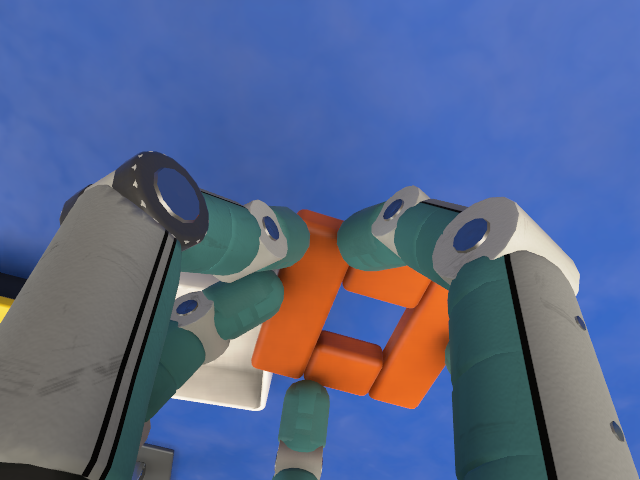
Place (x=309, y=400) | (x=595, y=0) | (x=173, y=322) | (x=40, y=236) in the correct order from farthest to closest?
(x=40, y=236) → (x=595, y=0) → (x=309, y=400) → (x=173, y=322)

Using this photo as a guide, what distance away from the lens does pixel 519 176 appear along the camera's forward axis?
0.828 ft

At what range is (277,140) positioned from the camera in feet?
0.83

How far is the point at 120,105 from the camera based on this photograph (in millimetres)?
250

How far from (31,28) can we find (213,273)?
228 millimetres

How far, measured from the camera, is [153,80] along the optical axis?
0.792 feet

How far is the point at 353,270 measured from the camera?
142 millimetres

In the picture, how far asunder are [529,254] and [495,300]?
0.035 feet

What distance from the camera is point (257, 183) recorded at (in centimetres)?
26.8

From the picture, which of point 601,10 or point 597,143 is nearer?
point 601,10

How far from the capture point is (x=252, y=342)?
0.33 m

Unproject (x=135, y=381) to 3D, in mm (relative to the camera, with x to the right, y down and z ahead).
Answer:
(-22, 17, 50)

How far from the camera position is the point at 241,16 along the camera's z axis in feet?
0.73

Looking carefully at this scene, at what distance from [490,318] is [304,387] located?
4.66 inches

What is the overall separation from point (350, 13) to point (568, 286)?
0.646 ft

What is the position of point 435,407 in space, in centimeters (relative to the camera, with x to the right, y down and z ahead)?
(9.7, 14.1, 36.0)

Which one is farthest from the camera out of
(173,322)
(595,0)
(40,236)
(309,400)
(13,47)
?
(40,236)

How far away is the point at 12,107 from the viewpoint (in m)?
0.26

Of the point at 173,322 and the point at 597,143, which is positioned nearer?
the point at 173,322

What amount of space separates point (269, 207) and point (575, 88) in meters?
0.20

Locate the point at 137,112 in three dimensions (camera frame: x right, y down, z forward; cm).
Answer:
(-10.8, -7.5, 25.2)

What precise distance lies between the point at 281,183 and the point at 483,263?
8.30 inches
